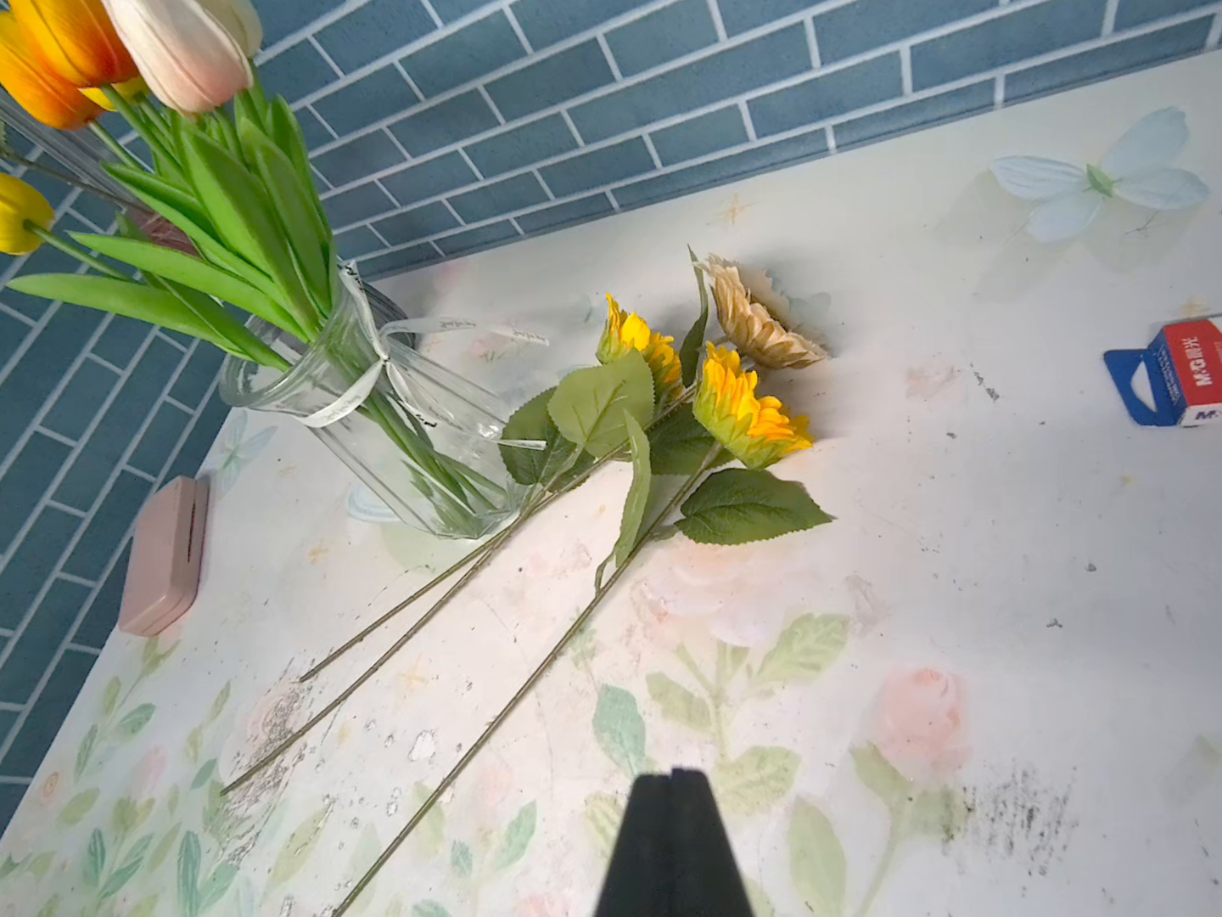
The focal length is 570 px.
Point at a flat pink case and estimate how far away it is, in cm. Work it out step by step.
Position in the image: (166, 559)
Endpoints: (153, 635), (180, 476)
Apparent size = sqrt((180 - 153)**2 + (635 - 476)**2) = 161 px
True size ~ 15.9 cm
Distance = focal length * true size / apparent size = 570 * 15.9 / 161 = 56.3 cm
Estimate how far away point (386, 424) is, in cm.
35.8
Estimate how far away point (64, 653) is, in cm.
62.3
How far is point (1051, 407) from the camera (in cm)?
31.5
